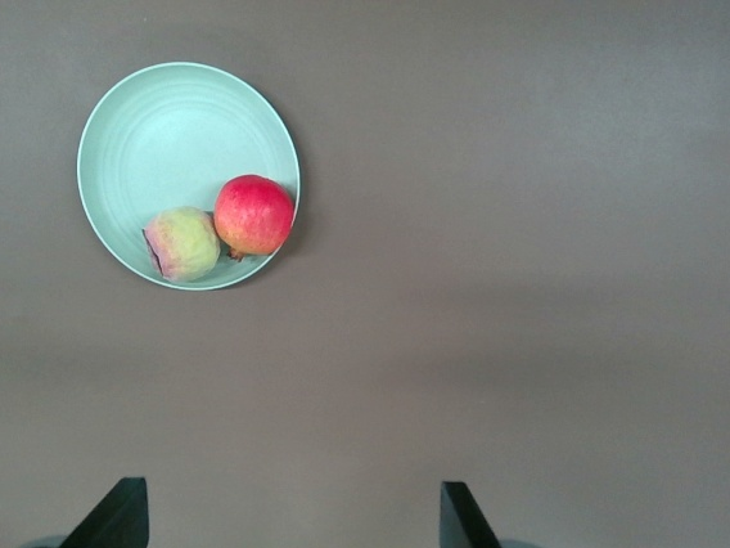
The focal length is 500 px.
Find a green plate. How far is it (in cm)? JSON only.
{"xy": [181, 127], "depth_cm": 51.2}
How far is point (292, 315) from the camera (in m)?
0.561
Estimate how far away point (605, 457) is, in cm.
58.9
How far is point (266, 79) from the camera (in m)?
0.504
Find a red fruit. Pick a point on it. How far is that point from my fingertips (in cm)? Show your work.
Where the fingertips would meet: pixel (299, 491), depth ~ 16.4 cm
Red fruit: pixel (253, 215), depth ~ 47.8 cm
Forward = object depth - fingertip depth = 47.8 - 16.4 = 31.4 cm
Right of the fingertips ~ -6.4 cm
Down from the fingertips ~ -15.1 cm
Distance = sqrt(forward**2 + right**2 + down**2) = sqrt(31.4**2 + (-6.4)**2 + (-15.1)**2) = 35.4 cm
